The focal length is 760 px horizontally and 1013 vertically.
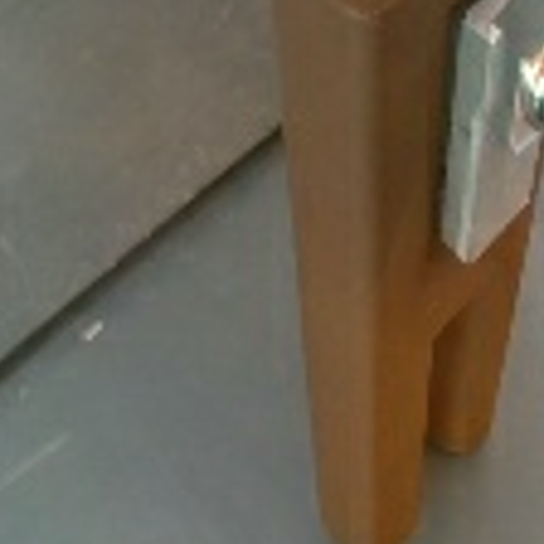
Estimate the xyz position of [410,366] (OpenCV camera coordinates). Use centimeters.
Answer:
(3.1, 1.6, 16.6)

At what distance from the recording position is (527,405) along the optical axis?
0.780ft

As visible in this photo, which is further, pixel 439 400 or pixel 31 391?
pixel 31 391

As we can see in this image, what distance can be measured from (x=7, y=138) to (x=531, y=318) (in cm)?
18.0

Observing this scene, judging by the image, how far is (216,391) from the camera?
0.837ft

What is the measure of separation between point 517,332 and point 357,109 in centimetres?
15.5

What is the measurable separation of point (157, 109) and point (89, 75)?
2.4 cm

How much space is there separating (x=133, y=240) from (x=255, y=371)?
0.191ft

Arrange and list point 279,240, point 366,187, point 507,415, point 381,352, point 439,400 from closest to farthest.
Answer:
point 366,187 → point 381,352 → point 439,400 → point 507,415 → point 279,240

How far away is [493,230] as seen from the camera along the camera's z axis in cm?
14.4

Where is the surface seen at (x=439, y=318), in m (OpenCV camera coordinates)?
(0.037, 0.008, 0.165)

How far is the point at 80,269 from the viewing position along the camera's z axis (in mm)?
271

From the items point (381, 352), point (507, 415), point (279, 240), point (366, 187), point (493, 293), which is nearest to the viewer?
point (366, 187)

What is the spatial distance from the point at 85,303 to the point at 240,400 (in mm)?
65

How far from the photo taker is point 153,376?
0.260m

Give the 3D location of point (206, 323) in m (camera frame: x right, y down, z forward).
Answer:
(-0.022, 0.013, 0.269)

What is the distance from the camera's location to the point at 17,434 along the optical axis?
0.840 feet

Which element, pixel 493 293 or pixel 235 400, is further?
pixel 235 400

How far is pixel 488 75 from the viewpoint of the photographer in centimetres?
11.9

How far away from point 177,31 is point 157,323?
7.9 cm

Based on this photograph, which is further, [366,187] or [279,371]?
[279,371]

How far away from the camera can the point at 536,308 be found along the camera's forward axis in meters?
0.255

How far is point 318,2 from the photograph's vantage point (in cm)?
11.3
